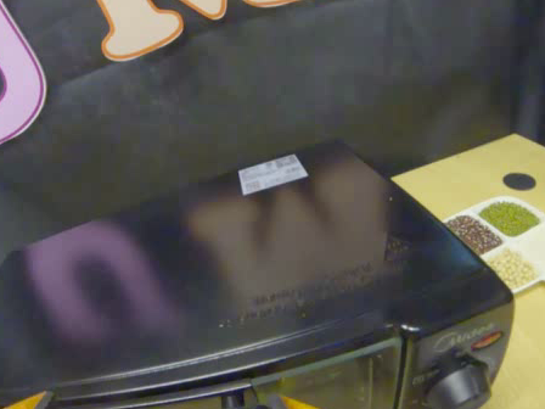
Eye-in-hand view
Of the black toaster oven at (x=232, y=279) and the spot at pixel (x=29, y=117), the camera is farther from the spot at pixel (x=29, y=117).
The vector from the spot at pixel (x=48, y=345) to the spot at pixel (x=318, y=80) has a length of 53.4 cm.
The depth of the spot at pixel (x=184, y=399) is 13.1 cm.
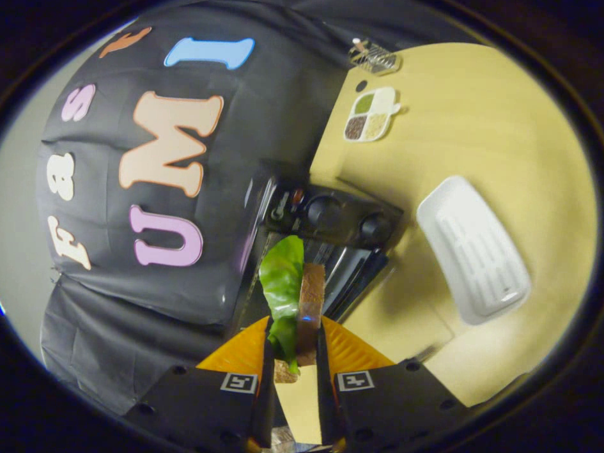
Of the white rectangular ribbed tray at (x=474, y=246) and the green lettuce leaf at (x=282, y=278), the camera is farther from the white rectangular ribbed tray.
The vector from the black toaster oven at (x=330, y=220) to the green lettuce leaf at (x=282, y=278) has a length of 9.4 cm.
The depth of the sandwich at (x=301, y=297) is 11.6 cm.
